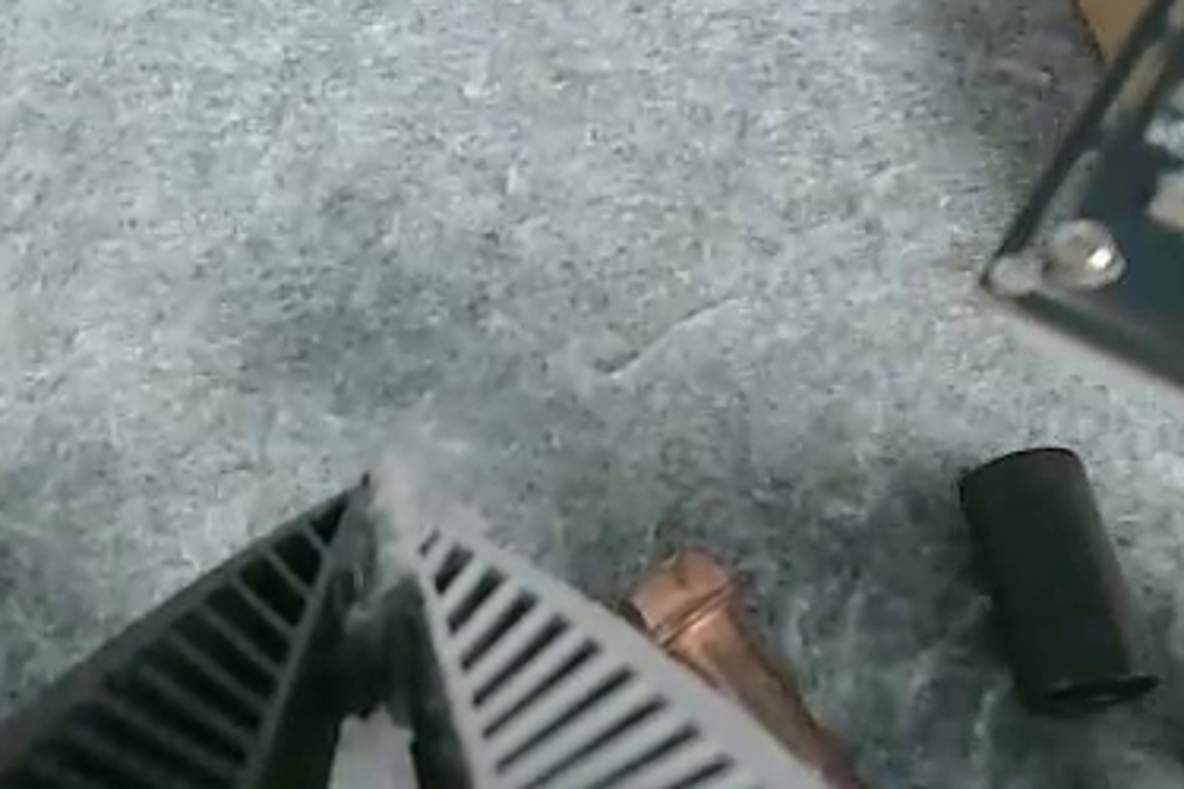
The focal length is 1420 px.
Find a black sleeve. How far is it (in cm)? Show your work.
Pixel: (1056, 572)
Edge pixels: (1009, 456), (1093, 708)
Apparent size = √((1093 - 1009)² + (708 - 456)²) = 266 px
True size ≈ 3.6 cm
Distance from the camera = focal length × true size / apparent size = 1420 × 3.6 / 266 = 19.2 cm
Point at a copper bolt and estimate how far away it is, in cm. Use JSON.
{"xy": [743, 651], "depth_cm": 19.6}
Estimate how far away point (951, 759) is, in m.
0.20
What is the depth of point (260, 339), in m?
0.23
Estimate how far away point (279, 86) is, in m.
0.26
